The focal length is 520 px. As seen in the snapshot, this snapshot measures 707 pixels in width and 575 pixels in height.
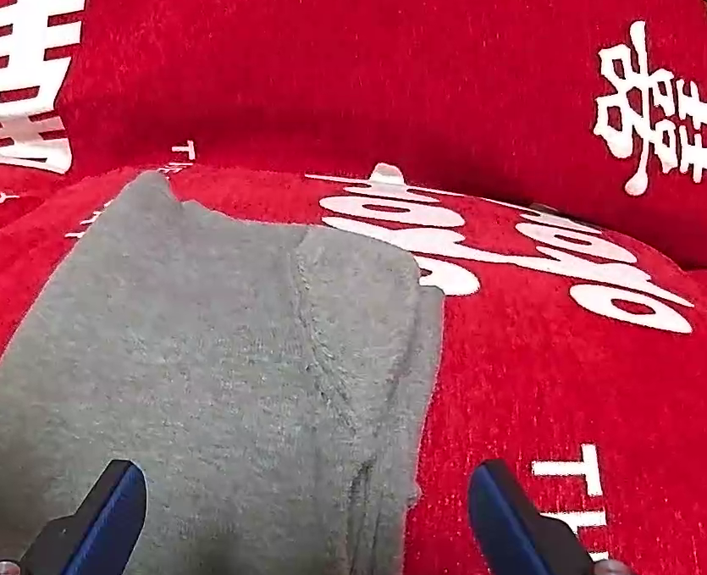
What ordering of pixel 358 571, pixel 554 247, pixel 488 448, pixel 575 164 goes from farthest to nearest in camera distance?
pixel 575 164 → pixel 554 247 → pixel 488 448 → pixel 358 571

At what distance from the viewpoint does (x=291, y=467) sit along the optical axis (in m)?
0.184

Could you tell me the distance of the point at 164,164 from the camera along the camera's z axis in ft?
2.042

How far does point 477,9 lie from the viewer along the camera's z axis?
20.12 inches

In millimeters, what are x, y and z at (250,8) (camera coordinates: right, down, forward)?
(-111, -324, 533)

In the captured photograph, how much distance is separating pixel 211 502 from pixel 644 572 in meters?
0.207

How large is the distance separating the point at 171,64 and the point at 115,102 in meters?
0.090

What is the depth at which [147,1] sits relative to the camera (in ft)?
1.850

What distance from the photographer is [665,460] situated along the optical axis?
9.83 inches

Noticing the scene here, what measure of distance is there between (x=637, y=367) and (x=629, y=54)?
0.402 metres

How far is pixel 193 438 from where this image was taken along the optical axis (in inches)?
7.45

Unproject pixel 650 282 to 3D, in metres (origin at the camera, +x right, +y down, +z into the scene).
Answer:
(0.291, -0.011, 0.452)

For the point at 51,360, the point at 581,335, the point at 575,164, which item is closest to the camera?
the point at 51,360

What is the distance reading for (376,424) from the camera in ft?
0.663

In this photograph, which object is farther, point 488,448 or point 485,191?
point 485,191

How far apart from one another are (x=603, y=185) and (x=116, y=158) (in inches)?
23.95

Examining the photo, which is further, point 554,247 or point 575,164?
point 575,164

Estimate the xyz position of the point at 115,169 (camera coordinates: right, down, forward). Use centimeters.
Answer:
(-30.1, -15.7, 61.0)

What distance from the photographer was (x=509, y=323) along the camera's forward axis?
0.340 meters

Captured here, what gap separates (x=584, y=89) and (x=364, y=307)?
0.432 m

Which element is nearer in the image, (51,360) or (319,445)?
(319,445)

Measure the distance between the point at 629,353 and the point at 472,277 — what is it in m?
0.132

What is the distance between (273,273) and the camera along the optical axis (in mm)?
276
